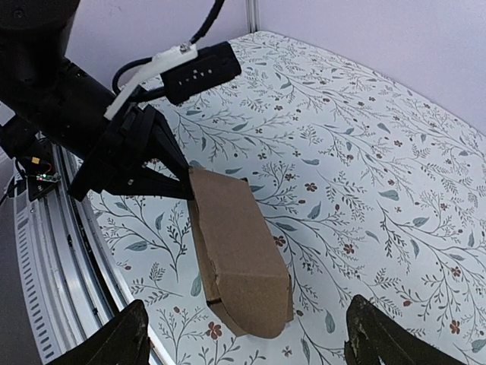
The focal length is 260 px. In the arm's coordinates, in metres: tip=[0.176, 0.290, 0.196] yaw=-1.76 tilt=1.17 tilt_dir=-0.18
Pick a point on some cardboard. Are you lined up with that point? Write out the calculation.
Cardboard: at (245, 277)
Where the gripper would land, going straight down: (250, 351)
Gap right in the image ≈ -0.001 m
Gap up in the image ≈ 0.034 m
Image right, in the arm's axes = (cos(yaw), sin(yaw)) = (cos(-1.76), sin(-1.76)) = (-0.188, -0.982)
Image up, in the arm's axes = (-sin(yaw), cos(yaw)) = (0.982, -0.188)
Move = gap right × image right + gap up × image up = -0.001 × (-0.188, -0.982) + 0.034 × (0.982, -0.188) = (0.034, -0.005) m
Goal = tip + move = (0.176, 0.290) + (0.034, -0.005) = (0.210, 0.285) m
Length of the move = √(0.034² + (-0.005)²) = 0.034 m
Lined up (within 0.02 m)? 0.034 ≥ 0.02, so no
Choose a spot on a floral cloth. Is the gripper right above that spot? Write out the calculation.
Floral cloth: at (367, 176)
Where the gripper would land, going straight down: (250, 351)
Gap right in the image ≈ 0.183 m
Gap up in the image ≈ 0.224 m
Image right, in the arm's axes = (cos(yaw), sin(yaw)) = (cos(-1.76), sin(-1.76)) = (-0.188, -0.982)
Image up, in the arm's axes = (-sin(yaw), cos(yaw)) = (0.982, -0.188)
Move = gap right × image right + gap up × image up = 0.183 × (-0.188, -0.982) + 0.224 × (0.982, -0.188) = (0.186, -0.222) m
Goal = tip + move = (0.176, 0.290) + (0.186, -0.222) = (0.362, 0.068) m
Length of the move = √(0.186² + (-0.222)²) = 0.290 m
Lined up (within 0.02 m)? 0.290 ≥ 0.02, so no
